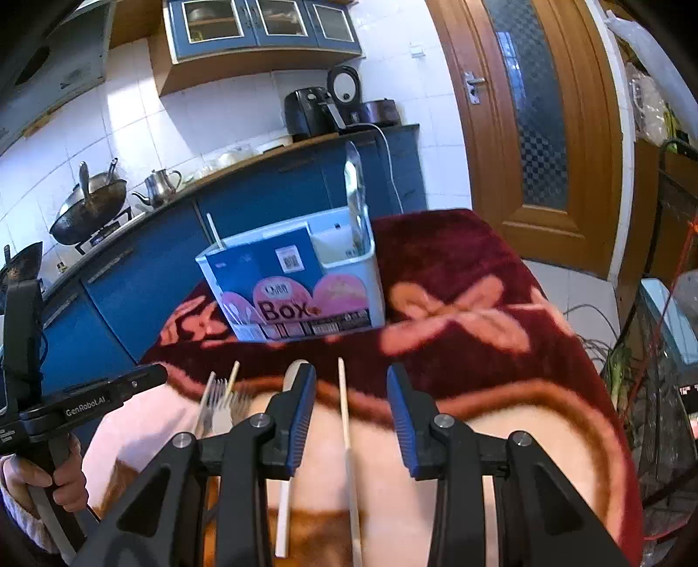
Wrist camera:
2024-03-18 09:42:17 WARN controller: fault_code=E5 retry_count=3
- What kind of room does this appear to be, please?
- A kitchen.
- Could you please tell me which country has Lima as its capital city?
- Peru.
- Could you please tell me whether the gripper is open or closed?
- It is open.
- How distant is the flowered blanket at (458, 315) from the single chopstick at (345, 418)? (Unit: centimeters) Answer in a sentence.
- The Euclidean distance from the single chopstick at (345, 418) to the flowered blanket at (458, 315) measures 14.8cm.
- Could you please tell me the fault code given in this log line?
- The fault code is E5.
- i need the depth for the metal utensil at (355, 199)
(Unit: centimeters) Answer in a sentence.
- In this image, the depth of the metal utensil at (355, 199) is roughly 25.2cm.
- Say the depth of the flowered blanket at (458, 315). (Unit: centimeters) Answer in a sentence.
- The flowered blanket at (458, 315) lies at roughly 25.1cm from the camera.
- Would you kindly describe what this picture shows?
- A gripper with two blue-tipped fingers is held over a patterned blanket with several utensils and a light blue container on it, with blue cabinets and a wooden door in the background.
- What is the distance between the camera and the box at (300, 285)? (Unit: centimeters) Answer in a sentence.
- The box at (300, 285) has a depth from the camera of 24.7cm.
